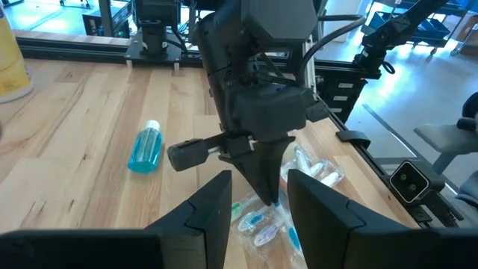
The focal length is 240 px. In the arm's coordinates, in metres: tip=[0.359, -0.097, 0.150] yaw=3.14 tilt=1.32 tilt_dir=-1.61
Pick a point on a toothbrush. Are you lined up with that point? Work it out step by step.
Toothbrush: at (251, 220)
Where the gripper would land if it went straight down: below the image
Gap right in the image ≈ 0.022 m
Gap up in the image ≈ 0.095 m
Image right, in the arm's axes = (cos(yaw), sin(yaw)) = (cos(3.14), sin(3.14)) = (-1.000, 0.002)
Image up, in the arm's axes = (-sin(yaw), cos(yaw)) = (-0.002, -1.000)
Move = gap right × image right + gap up × image up = 0.022 × (-1.000, 0.002) + 0.095 × (-0.002, -1.000) = (-0.022, -0.095) m
New position = tip + move = (0.359, -0.097) + (-0.022, -0.095) = (0.337, -0.192) m
Length of the move = √((-0.022)² + (-0.095)²) = 0.098 m
Lined up (within 0.02 m)? 0.098 ≥ 0.02, so no
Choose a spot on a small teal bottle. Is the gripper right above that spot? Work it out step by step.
Small teal bottle: at (146, 149)
Where the gripper would land if it went straight down: below the image
Gap right in the image ≈ -0.119 m
Gap up in the image ≈ 0.176 m
Image right, in the arm's axes = (cos(yaw), sin(yaw)) = (cos(3.14), sin(3.14)) = (-1.000, 0.002)
Image up, in the arm's axes = (-sin(yaw), cos(yaw)) = (-0.002, -1.000)
Move = gap right × image right + gap up × image up = -0.119 × (-1.000, 0.002) + 0.176 × (-0.002, -1.000) = (0.119, -0.176) m
New position = tip + move = (0.359, -0.097) + (0.119, -0.176) = (0.478, -0.273) m
Length of the move = √(0.119² + (-0.176)²) = 0.212 m
Lined up (within 0.02 m)? 0.212 ≥ 0.02, so no
